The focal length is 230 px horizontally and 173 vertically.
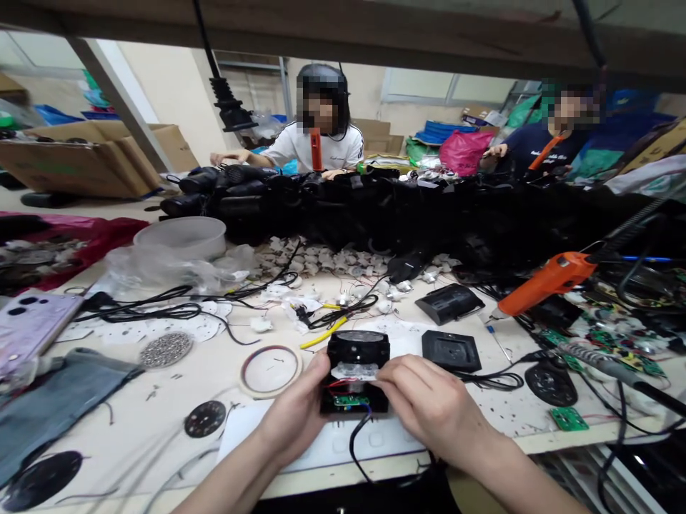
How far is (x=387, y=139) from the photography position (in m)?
2.584

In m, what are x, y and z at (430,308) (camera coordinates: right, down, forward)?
(0.170, 0.132, 0.428)

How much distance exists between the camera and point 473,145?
1955 millimetres

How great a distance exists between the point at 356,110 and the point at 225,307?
312.4 cm

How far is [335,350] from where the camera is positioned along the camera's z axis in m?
0.266

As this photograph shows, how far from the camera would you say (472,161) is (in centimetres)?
210.5

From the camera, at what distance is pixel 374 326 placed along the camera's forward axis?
0.422m

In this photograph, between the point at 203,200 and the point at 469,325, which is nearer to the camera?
the point at 469,325

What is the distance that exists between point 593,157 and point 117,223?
3516 mm

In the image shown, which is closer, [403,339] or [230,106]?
[230,106]

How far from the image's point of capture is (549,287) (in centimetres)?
27.6

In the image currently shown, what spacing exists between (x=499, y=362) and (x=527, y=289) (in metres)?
0.192

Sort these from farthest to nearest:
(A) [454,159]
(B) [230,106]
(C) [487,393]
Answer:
(A) [454,159] > (C) [487,393] > (B) [230,106]

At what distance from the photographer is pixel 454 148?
6.669 feet

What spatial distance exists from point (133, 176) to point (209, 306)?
2.332 feet

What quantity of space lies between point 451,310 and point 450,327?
0.047 metres

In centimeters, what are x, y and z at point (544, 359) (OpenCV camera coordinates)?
(34.8, 23.6, 37.0)

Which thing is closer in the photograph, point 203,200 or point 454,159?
point 203,200

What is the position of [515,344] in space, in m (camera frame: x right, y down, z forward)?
(0.319, 0.216, 0.400)

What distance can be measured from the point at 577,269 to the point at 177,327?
59.7 centimetres

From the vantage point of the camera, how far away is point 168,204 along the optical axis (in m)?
0.676

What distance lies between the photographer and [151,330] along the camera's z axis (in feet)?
1.349

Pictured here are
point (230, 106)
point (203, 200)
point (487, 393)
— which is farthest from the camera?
point (203, 200)
